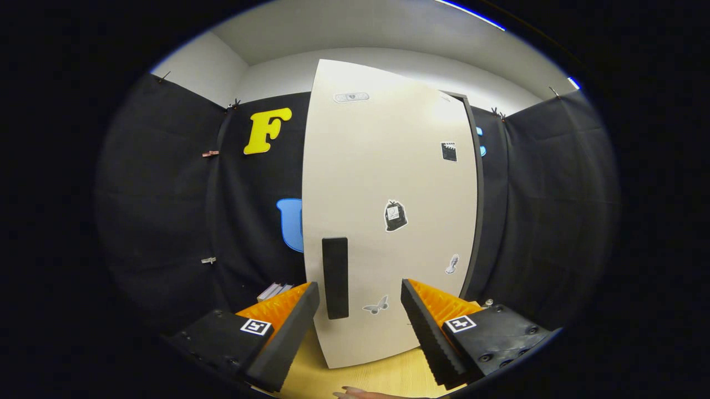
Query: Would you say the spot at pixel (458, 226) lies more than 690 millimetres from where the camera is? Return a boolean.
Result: false
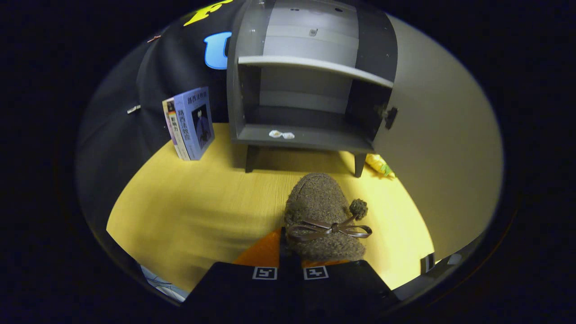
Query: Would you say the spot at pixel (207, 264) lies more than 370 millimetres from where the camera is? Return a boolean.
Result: false
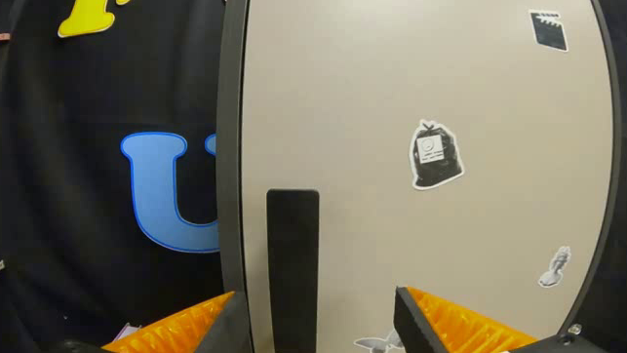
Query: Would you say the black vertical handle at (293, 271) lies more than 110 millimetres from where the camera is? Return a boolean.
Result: true
